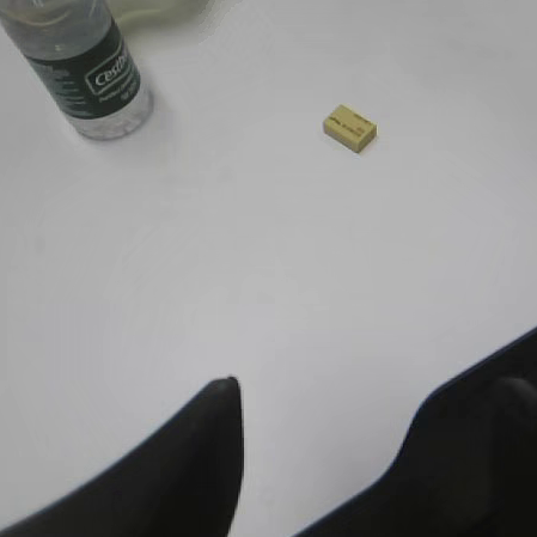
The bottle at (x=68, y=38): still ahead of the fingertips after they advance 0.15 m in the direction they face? yes
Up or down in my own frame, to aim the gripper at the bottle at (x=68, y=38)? up
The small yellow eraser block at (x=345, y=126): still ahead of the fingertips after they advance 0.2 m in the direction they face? yes
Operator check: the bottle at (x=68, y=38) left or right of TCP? left
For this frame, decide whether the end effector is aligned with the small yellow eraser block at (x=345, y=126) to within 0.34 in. no
